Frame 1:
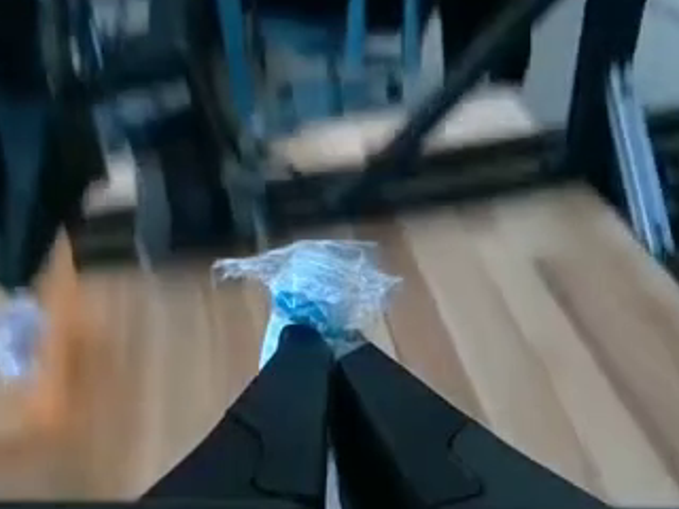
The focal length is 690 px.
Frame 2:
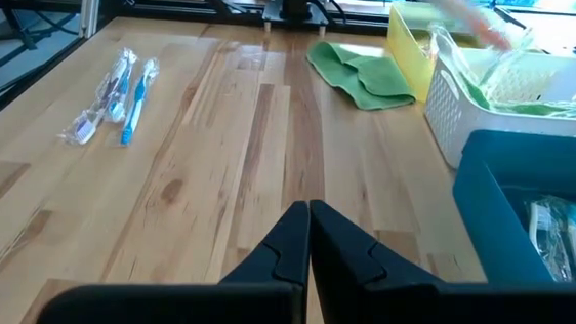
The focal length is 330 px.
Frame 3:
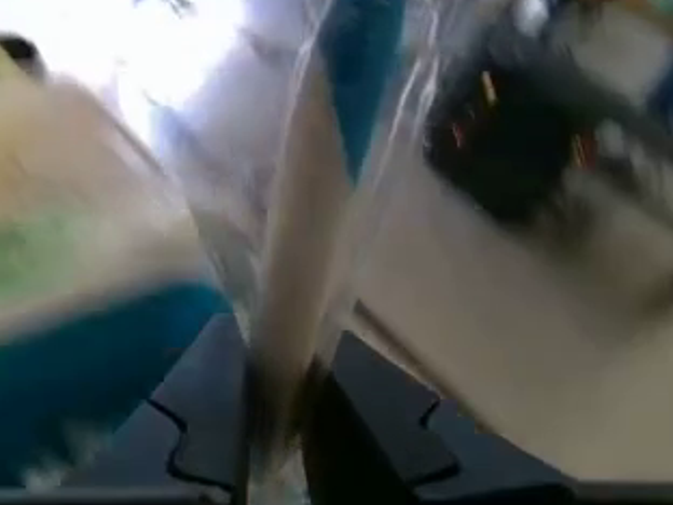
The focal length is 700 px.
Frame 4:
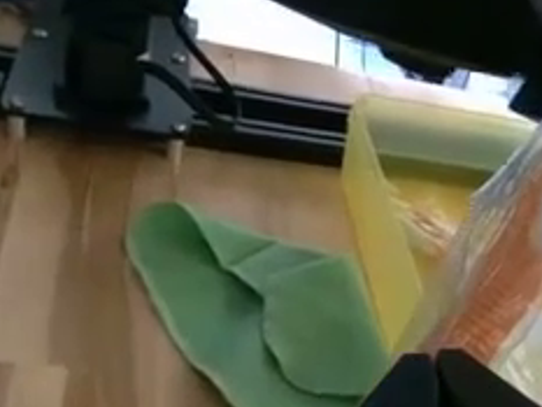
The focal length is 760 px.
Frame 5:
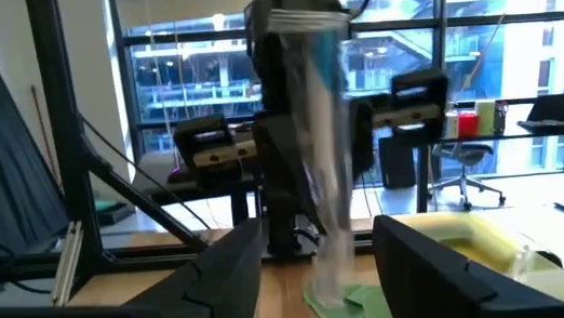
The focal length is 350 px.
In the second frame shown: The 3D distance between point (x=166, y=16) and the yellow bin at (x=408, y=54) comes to 47 cm.
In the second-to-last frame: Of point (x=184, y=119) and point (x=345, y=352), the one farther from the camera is point (x=184, y=119).
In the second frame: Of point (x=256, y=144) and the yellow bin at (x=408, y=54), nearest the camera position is point (x=256, y=144).
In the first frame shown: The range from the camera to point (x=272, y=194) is 66 cm.
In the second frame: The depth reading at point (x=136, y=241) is 28 cm.
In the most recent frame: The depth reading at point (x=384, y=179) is 352 cm.
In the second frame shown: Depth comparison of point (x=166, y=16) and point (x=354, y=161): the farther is point (x=166, y=16).
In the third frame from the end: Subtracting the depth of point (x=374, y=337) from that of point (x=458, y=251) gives 59 cm.
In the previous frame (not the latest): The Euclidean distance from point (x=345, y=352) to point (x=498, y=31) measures 32 cm.
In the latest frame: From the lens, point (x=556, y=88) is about 360 cm away.
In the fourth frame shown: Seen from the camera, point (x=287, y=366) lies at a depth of 41 cm.
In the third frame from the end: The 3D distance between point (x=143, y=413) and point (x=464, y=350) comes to 210 cm.
